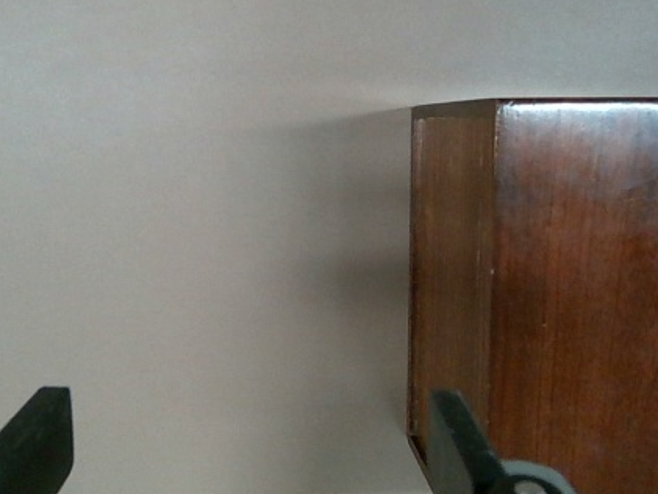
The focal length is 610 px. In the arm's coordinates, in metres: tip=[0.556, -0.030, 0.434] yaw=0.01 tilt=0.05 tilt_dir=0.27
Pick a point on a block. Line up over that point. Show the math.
Block: pixel (597, 239)
Going straight down, the gripper lands at: (255, 223)
Gap right in the picture ≈ 0.228 m
Gap up in the picture ≈ 0.009 m, after correcting for the viewing angle (in raw pixels, the point is below the landing spot)
Picture right, in the arm's axes = (cos(yaw), sin(yaw)) = (cos(0.01), sin(0.01)) = (1.000, 0.010)
Picture up, in the arm's axes = (-sin(yaw), cos(yaw)) = (-0.010, 1.000)
Move = gap right × picture right + gap up × picture up = 0.228 × (1.000, 0.010) + 0.009 × (-0.010, 1.000) = (0.228, 0.011) m
Goal = tip + move = (0.556, -0.030) + (0.228, 0.011) = (0.784, -0.019) m
Length of the move = √(0.228² + 0.011²) = 0.228 m
Lined up before the move (within 0.02 m)? 0.228 ≥ 0.02, so no
